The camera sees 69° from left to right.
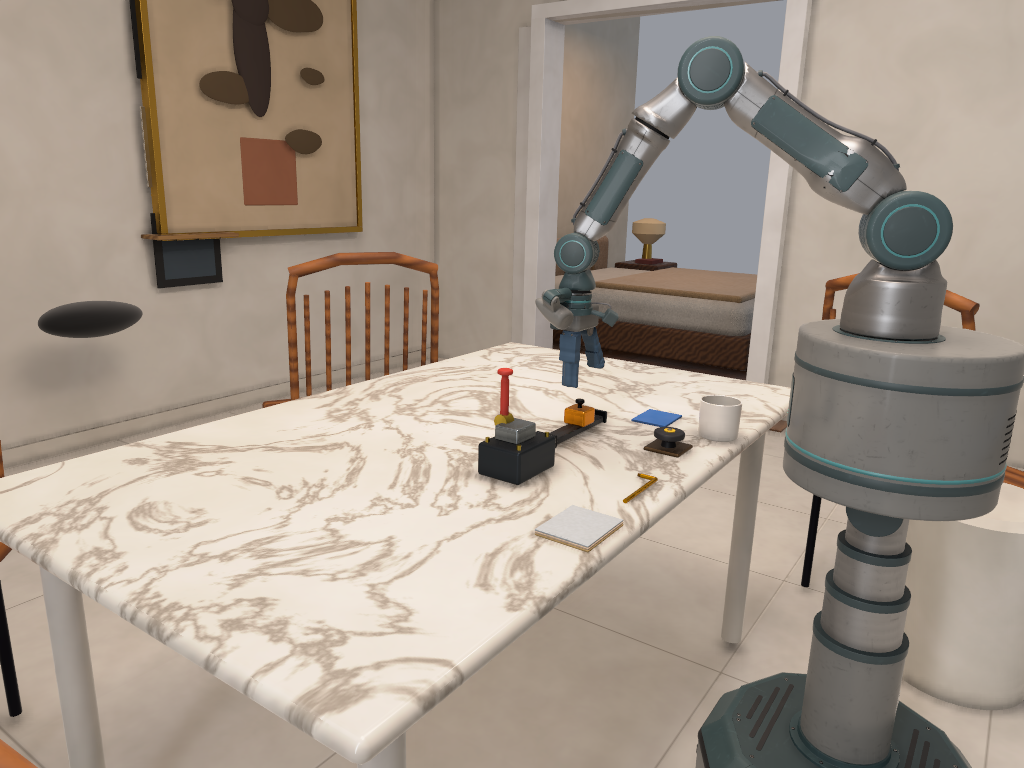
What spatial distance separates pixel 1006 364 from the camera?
3.623ft

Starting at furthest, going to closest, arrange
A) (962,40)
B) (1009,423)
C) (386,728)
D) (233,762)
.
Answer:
(962,40) > (233,762) > (1009,423) > (386,728)

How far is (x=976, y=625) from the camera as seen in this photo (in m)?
1.81

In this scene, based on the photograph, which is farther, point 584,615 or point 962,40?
point 962,40

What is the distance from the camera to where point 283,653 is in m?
0.81

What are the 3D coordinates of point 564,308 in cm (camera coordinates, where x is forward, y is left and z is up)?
(137.7, -9.7, 13.9)

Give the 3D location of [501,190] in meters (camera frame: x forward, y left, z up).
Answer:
(4.905, 0.069, 1.273)

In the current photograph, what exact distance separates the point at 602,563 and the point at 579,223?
0.63 m

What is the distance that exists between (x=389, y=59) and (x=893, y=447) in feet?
14.29

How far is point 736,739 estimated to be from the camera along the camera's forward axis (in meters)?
1.46

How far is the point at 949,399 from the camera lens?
3.618 feet

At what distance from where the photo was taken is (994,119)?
3.33 metres

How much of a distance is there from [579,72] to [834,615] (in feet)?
20.62

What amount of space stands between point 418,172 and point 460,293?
867 mm

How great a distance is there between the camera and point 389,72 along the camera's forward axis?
15.430ft

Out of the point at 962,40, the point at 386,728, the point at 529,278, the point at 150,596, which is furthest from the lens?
the point at 529,278

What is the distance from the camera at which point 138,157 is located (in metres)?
3.50

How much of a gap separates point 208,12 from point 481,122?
181.0 centimetres

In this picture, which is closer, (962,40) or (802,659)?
(802,659)

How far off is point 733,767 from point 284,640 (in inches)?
39.08

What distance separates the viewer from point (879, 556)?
1.29 metres

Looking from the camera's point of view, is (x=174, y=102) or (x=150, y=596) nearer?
(x=150, y=596)

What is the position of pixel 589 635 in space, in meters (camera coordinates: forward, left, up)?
(2.129, -0.221, -0.718)
